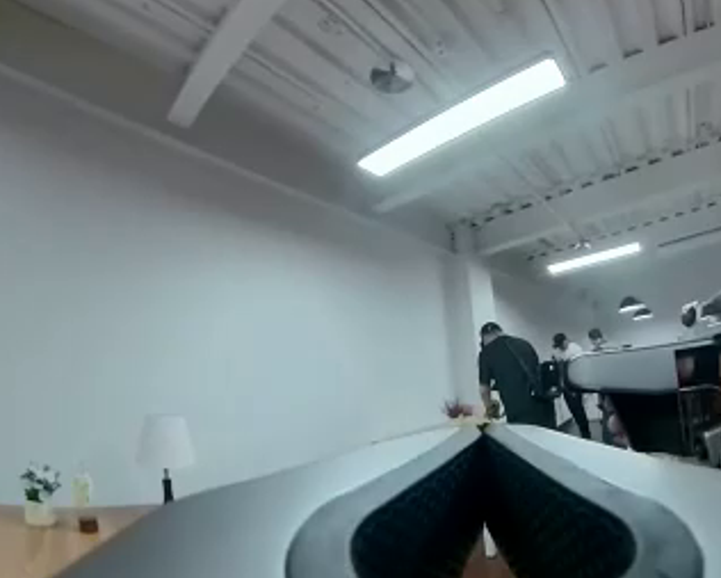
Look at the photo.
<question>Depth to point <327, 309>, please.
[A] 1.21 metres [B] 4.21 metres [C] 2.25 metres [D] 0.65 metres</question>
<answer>[C] 2.25 metres</answer>
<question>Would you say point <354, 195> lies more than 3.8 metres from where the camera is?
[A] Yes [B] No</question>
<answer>[B] No</answer>
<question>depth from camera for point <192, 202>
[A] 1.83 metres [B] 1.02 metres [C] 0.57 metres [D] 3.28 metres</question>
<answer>[A] 1.83 metres</answer>
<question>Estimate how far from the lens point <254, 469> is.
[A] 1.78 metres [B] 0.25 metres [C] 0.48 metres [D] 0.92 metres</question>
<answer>[A] 1.78 metres</answer>
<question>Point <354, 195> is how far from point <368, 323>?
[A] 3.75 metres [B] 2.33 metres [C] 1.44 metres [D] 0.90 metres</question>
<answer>[D] 0.90 metres</answer>
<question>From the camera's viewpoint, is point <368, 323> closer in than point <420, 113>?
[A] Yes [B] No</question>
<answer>[B] No</answer>
